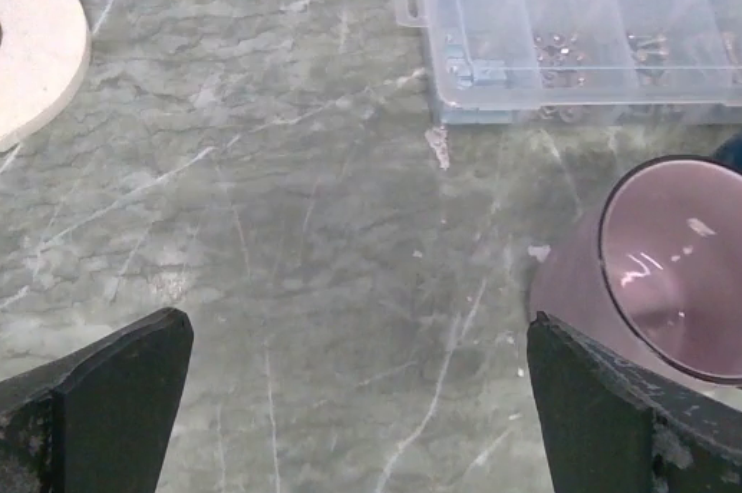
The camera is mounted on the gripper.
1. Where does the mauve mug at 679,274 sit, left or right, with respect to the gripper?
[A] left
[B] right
B
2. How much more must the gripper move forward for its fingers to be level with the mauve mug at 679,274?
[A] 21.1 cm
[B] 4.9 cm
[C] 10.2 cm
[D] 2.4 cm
C
